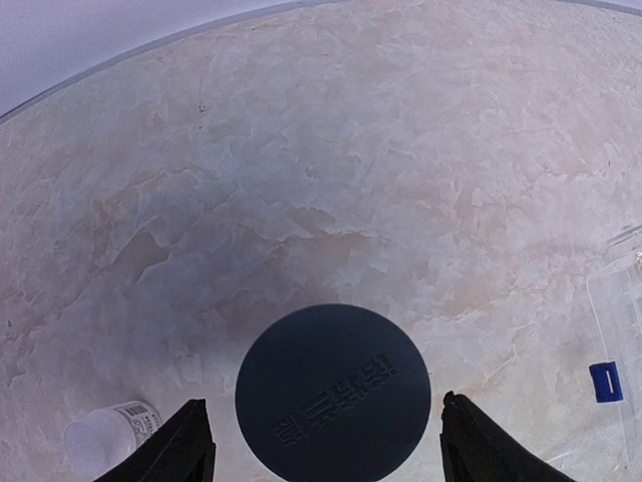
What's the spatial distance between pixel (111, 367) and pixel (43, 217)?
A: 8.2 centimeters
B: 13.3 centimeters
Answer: B
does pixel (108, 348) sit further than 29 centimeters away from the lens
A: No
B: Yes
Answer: A
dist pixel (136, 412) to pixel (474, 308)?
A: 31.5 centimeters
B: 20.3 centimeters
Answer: B
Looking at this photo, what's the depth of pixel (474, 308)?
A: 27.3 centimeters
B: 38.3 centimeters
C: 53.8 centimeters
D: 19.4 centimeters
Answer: D
